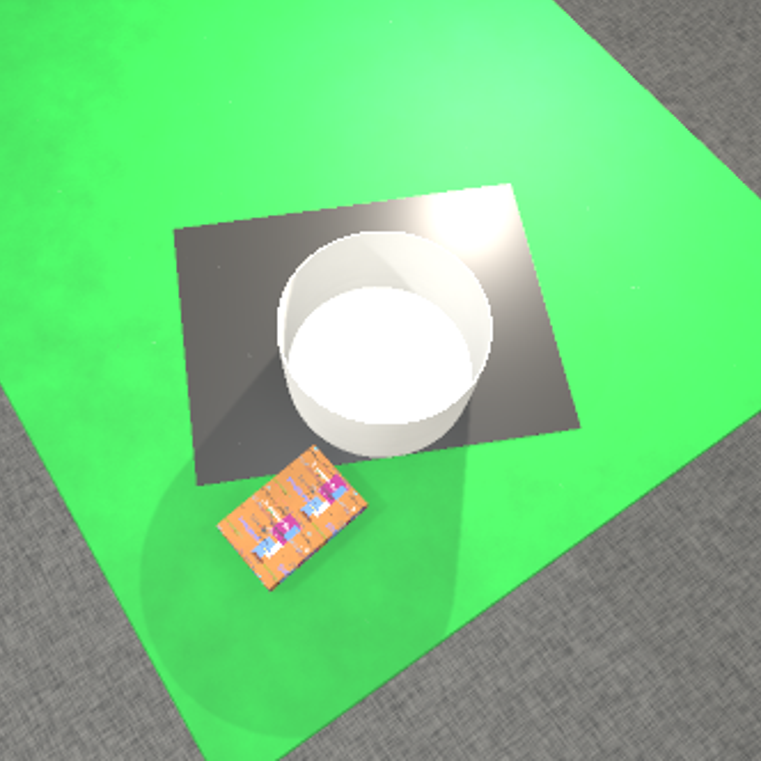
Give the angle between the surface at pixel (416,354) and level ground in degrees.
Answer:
0 degrees
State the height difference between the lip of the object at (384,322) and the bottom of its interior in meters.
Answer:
0.12 m
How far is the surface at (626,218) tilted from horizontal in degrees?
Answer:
0 degrees
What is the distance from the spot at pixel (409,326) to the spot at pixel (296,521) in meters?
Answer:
0.27 m
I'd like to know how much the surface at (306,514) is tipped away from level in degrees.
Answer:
0 degrees
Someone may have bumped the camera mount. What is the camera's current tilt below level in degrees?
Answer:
67 degrees
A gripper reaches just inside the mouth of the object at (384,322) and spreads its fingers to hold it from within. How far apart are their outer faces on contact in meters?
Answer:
0.22 m
